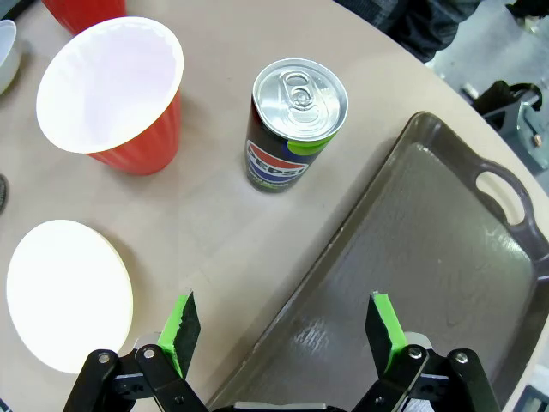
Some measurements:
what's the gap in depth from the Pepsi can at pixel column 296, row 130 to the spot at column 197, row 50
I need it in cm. 12.8
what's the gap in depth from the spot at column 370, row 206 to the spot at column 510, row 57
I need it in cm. 108.4
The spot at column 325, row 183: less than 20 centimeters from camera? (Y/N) N
